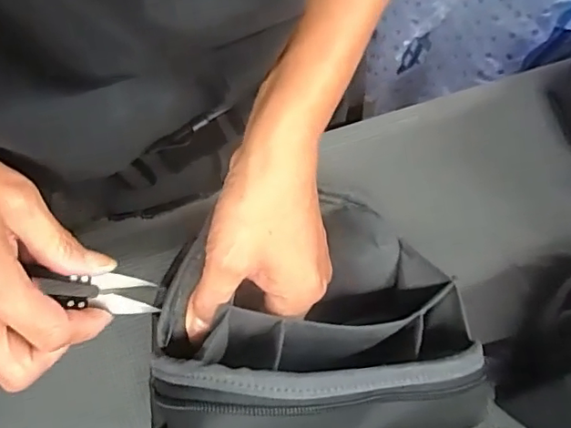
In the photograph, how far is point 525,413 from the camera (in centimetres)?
32.9

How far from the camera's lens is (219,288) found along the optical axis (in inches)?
10.09

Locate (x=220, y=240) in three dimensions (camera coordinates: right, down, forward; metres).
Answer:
(-0.030, 0.013, 0.249)

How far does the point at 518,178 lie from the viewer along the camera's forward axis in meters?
0.451

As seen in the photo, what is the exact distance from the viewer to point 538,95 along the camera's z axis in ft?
1.517

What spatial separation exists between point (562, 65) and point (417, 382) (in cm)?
29.9

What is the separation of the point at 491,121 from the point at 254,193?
280 mm

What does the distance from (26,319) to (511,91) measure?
0.397 metres

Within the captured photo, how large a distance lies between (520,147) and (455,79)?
675 mm

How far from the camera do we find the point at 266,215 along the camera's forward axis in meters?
0.250

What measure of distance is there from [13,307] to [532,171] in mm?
387

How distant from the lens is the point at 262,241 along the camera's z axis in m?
0.250

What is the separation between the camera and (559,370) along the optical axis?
30.5 centimetres

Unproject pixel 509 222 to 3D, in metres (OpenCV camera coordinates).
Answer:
(0.166, 0.008, 0.438)

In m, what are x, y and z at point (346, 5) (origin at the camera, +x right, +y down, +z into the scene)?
(0.025, -0.091, 0.254)

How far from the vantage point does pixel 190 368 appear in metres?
0.236

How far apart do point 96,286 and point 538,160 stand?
35.1cm

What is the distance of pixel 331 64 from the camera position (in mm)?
258
